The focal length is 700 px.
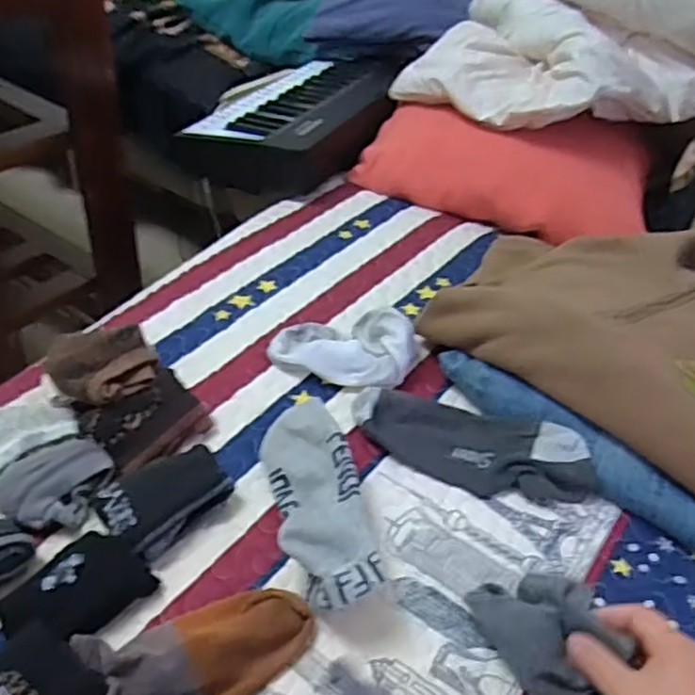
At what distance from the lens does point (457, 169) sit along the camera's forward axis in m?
0.936

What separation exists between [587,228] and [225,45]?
856 millimetres

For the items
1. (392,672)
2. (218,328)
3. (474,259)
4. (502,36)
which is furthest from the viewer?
(502,36)

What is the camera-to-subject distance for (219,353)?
0.697 metres

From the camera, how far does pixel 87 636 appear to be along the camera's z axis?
1.508 feet

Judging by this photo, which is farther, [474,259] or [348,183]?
[348,183]

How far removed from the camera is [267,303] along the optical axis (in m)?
0.760

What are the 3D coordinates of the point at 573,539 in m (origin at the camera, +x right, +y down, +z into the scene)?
(0.181, 0.154, 0.564)

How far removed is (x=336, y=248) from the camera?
85.5cm

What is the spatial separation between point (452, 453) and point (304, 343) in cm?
17.8

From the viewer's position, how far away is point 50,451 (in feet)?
1.828

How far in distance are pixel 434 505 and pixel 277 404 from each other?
17.1 cm

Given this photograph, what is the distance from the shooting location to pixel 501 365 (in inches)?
25.15

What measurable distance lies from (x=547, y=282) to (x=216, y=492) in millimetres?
393

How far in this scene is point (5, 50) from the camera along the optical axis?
0.872 m

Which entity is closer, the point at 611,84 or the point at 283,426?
the point at 283,426

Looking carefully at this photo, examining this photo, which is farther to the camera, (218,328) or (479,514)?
(218,328)

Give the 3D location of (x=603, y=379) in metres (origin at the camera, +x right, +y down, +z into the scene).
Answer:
(0.213, 0.026, 0.584)

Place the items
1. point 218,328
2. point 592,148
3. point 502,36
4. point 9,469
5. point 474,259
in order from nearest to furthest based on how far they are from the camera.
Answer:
point 9,469
point 218,328
point 474,259
point 592,148
point 502,36

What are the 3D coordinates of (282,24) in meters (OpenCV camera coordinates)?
(-0.124, -0.624, 1.353)

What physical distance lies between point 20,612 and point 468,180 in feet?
2.369

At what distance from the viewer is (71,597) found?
0.469 m

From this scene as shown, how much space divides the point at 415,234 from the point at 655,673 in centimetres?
59.9
